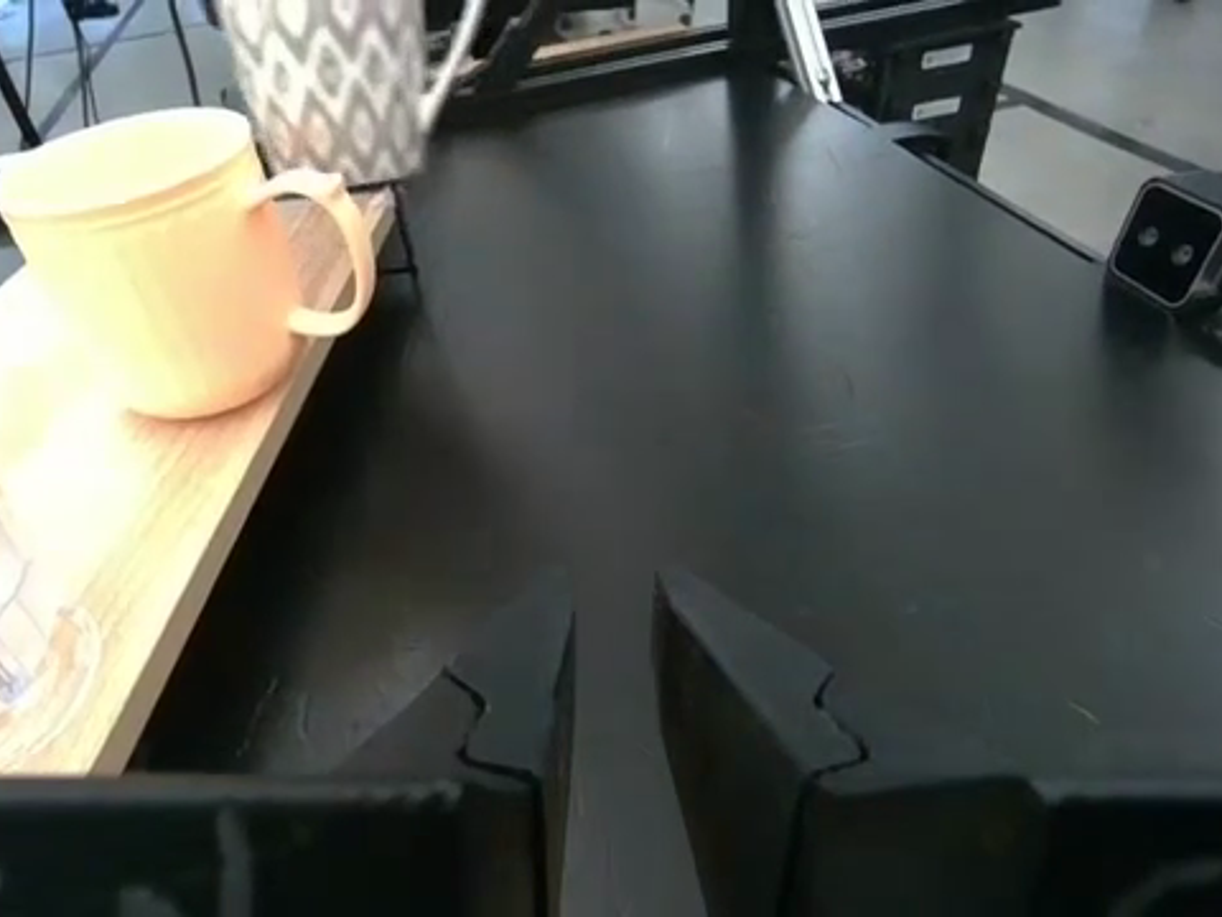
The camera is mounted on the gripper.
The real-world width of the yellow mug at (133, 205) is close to 96 mm.
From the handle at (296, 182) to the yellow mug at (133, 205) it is 50 mm.
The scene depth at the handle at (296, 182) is 267 mm.
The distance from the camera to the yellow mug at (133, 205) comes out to 246 mm.
